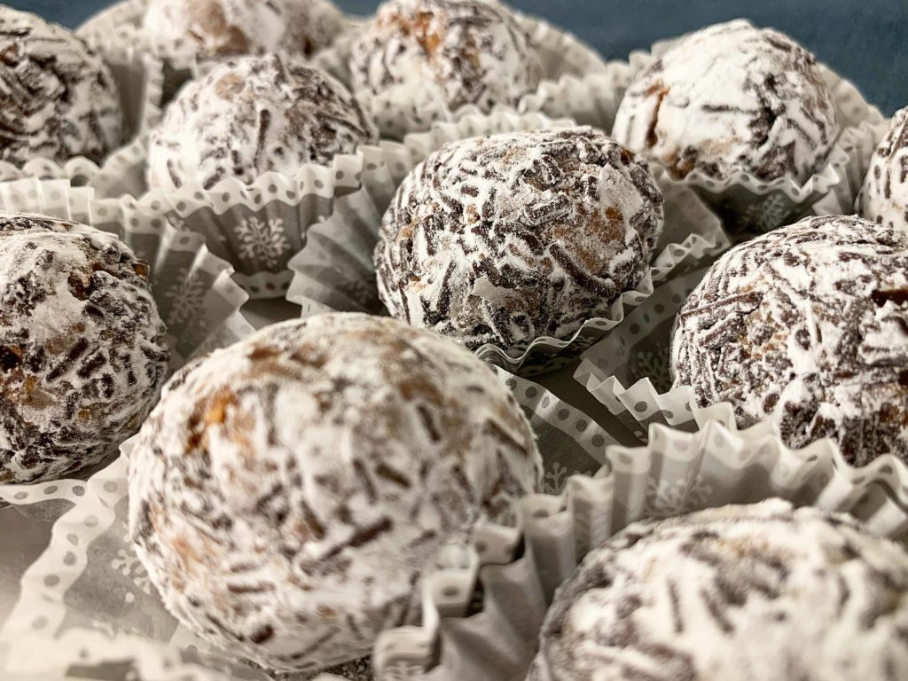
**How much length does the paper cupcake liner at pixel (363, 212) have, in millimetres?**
~55 mm.

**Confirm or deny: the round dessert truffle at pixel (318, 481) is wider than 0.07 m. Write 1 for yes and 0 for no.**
0

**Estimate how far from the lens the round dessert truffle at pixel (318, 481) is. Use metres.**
~0.11 m.

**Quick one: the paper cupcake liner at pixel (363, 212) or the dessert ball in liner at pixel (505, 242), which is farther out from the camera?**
The paper cupcake liner.

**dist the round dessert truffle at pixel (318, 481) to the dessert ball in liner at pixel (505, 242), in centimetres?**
~4 cm.

